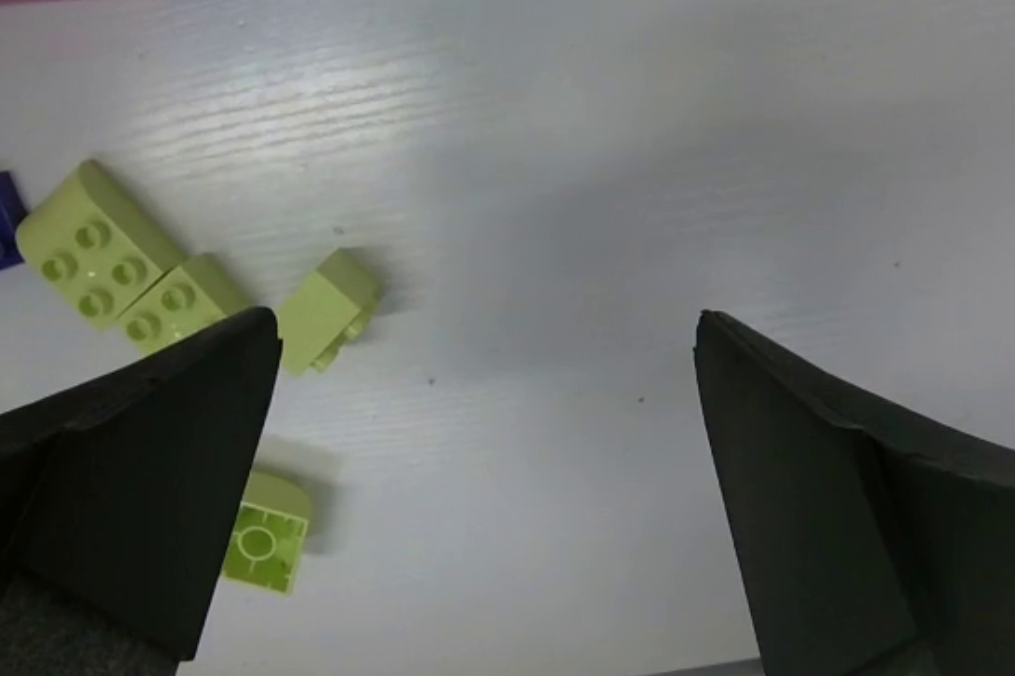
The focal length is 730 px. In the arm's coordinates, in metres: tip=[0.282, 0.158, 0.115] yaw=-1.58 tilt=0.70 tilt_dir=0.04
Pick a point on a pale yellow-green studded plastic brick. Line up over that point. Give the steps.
Pale yellow-green studded plastic brick: pixel (88, 239)
Where the gripper would land: (510, 238)
Offset right in the image ≈ -0.134 m
Offset up in the image ≈ 0.003 m
Image right, in the arm's axes = (cos(yaw), sin(yaw)) = (cos(-1.58), sin(-1.58)) = (-0.009, -1.000)
Image up, in the arm's axes = (-sin(yaw), cos(yaw)) = (1.000, -0.009)
Move = offset right * image right + offset up * image up = -0.134 * (-0.009, -1.000) + 0.003 * (1.000, -0.009) = (0.004, 0.134) m
Goal = tip + move = (0.282, 0.158) + (0.004, 0.134) = (0.286, 0.292) m
Length of the move = sqrt(0.004^2 + 0.134^2) = 0.134 m
Lined up before moving (within 0.02 m)? 0.134 >= 0.02, so no
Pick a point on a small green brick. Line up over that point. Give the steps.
Small green brick: pixel (194, 295)
Where the gripper would land: (510, 238)
Offset right in the image ≈ -0.101 m
Offset up in the image ≈ -0.015 m
Image right, in the arm's axes = (cos(yaw), sin(yaw)) = (cos(-1.58), sin(-1.58)) = (-0.009, -1.000)
Image up, in the arm's axes = (-sin(yaw), cos(yaw)) = (1.000, -0.009)
Move = offset right * image right + offset up * image up = -0.101 * (-0.009, -1.000) + (-0.015) * (1.000, -0.009) = (-0.014, 0.101) m
Goal = tip + move = (0.282, 0.158) + (-0.014, 0.101) = (0.268, 0.259) m
Length of the move = sqrt((-0.014)^2 + 0.101^2) = 0.102 m
Lined up before moving (within 0.02 m)? 0.102 >= 0.02, so no
